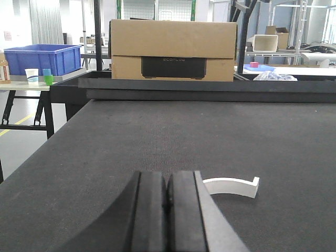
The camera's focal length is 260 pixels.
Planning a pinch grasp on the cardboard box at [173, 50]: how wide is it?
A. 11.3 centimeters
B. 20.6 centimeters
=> B. 20.6 centimeters
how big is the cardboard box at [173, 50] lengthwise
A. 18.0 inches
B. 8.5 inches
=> A. 18.0 inches
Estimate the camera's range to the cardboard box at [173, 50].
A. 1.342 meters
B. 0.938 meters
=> B. 0.938 meters
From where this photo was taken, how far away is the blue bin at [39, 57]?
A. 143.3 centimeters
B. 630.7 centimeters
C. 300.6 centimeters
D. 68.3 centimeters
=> A. 143.3 centimeters
